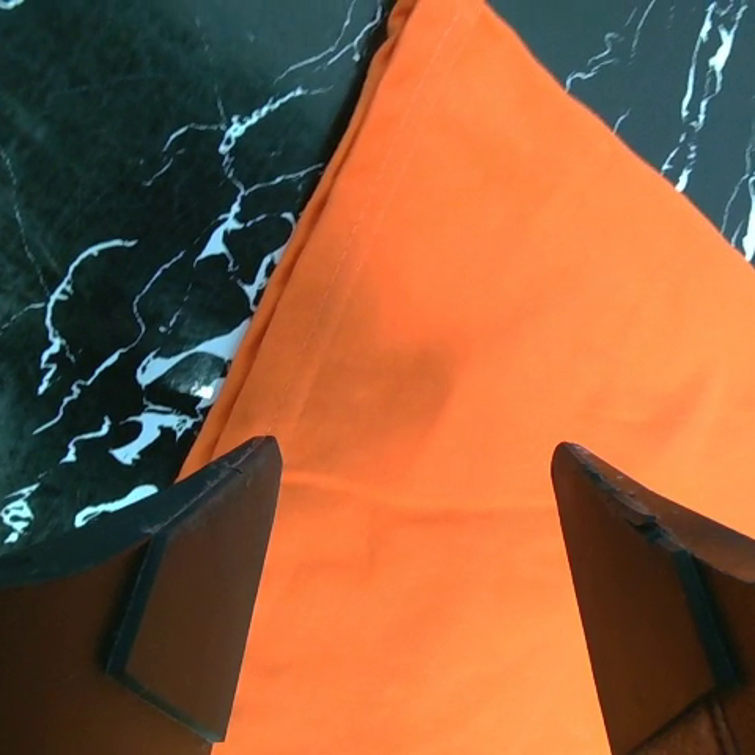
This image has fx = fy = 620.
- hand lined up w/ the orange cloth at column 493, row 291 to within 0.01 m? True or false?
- false
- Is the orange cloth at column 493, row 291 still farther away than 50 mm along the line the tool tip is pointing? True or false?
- true
